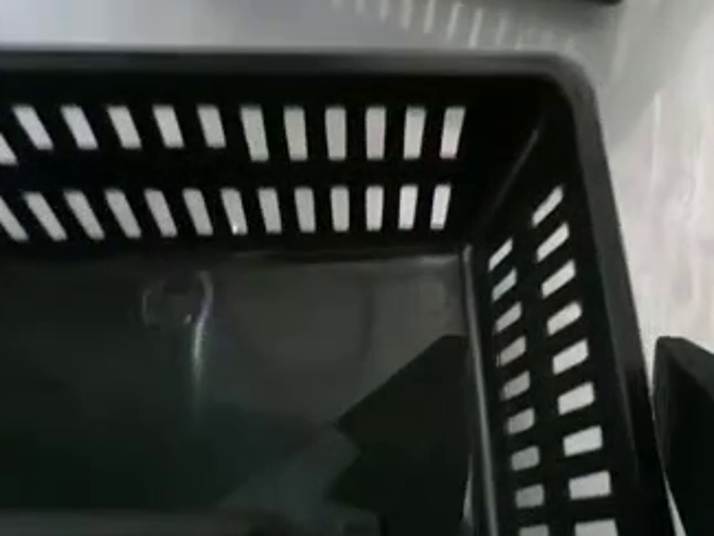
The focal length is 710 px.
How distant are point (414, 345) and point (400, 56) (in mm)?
66

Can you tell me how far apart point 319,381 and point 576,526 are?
61mm

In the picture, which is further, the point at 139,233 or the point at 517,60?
the point at 139,233

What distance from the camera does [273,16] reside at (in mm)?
186

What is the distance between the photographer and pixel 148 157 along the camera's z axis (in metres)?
0.128

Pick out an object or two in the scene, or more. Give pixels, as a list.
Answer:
- side wall (567, 280)

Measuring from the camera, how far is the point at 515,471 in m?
0.140

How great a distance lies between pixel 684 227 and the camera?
0.167 metres

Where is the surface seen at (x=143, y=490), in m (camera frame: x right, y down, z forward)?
(-0.039, 0.042, 0.146)

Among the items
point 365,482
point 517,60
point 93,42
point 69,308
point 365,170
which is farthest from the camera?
point 93,42

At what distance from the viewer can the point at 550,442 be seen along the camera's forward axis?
124 mm

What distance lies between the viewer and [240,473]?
0.147 meters

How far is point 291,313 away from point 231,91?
0.182ft

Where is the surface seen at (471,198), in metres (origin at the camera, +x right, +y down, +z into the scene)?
(0.023, -0.014, 0.144)

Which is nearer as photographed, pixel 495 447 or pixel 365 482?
pixel 365 482

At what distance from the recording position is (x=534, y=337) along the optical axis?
0.130 meters

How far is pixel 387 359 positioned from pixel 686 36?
12.7 cm

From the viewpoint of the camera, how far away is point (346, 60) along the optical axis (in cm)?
11.3
